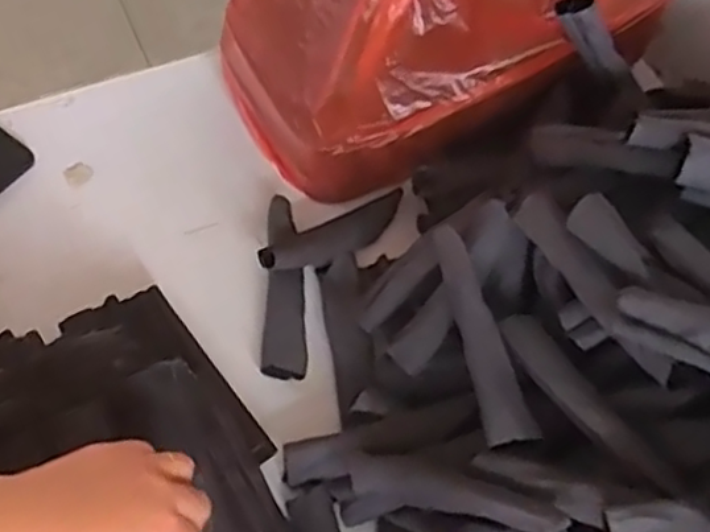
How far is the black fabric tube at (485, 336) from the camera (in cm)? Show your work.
Opposite edges: (430, 231), (516, 441)
Real size ~ 15.4 cm
Size in the image = sqrt((516 - 430)**2 + (441 - 231)**2) = 227 px
Focal length ~ 820 px
Distance from the camera = focal length * real size / size in the image = 820 * 15.4 / 227 = 55.6 cm
